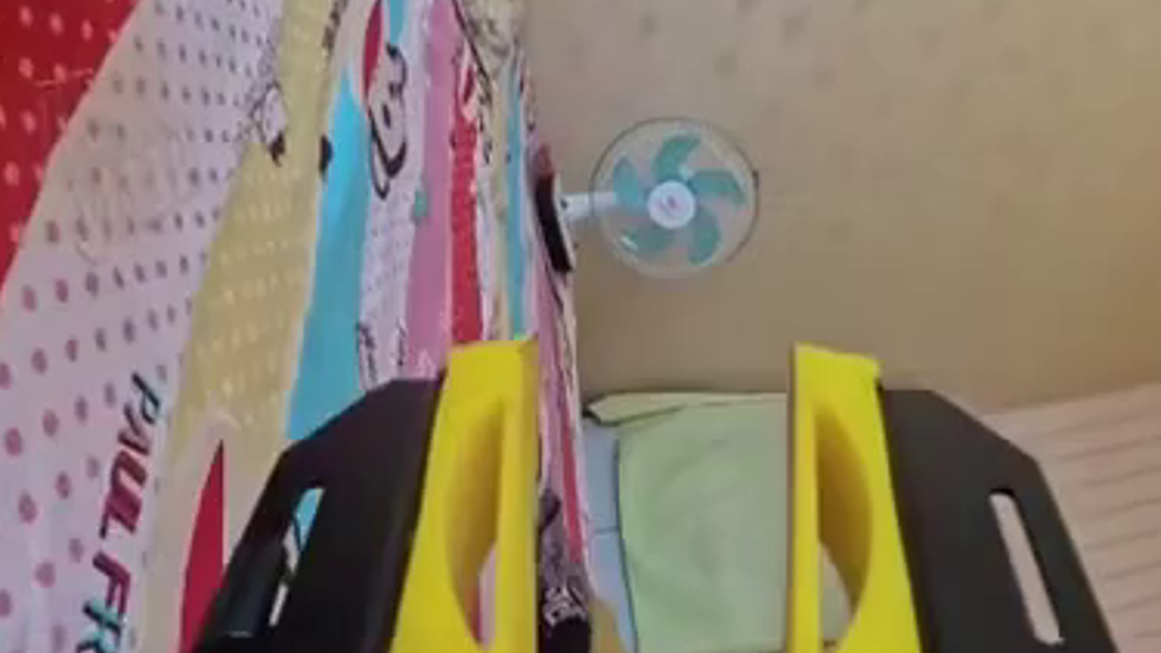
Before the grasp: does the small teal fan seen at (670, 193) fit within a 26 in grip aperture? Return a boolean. True
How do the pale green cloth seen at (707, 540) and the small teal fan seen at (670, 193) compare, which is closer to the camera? small teal fan
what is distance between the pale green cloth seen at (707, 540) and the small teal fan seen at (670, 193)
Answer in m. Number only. 1.267
